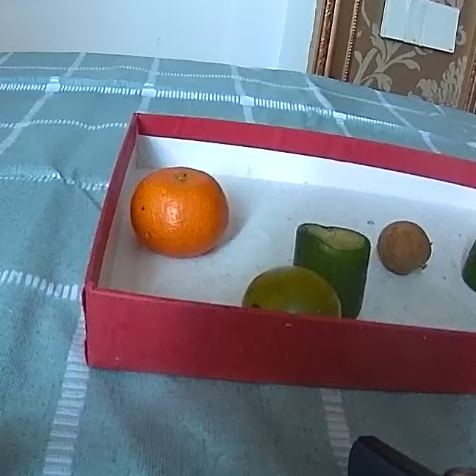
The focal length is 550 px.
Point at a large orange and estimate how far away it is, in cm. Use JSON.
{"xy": [177, 204], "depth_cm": 22.9}
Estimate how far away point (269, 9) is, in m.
0.816
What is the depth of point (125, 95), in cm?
46.5
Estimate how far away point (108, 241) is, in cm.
21.4
